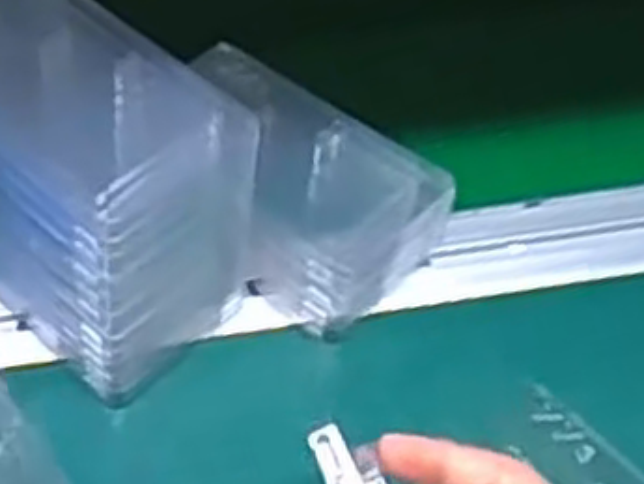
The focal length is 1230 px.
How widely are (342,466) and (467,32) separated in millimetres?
706

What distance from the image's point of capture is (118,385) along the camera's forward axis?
0.47 meters

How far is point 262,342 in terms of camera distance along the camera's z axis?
1.697 ft

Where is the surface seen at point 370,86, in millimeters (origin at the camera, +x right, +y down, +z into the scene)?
(39, -133, 1074)

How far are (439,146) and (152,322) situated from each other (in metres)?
0.64

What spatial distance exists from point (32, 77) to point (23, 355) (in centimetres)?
11.2

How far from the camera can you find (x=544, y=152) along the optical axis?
1.05m

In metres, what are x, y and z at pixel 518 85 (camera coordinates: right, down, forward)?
(0.155, -0.128, 1.039)

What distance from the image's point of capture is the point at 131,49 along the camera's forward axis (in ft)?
1.50

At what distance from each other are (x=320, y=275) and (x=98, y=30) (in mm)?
128

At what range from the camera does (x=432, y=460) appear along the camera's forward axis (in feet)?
1.39

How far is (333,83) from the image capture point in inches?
42.46

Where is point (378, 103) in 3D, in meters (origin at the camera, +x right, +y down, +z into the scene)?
(0.046, -0.119, 1.075)

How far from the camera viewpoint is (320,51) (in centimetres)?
106.6

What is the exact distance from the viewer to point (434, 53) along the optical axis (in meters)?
1.05

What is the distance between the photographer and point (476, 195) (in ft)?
3.54
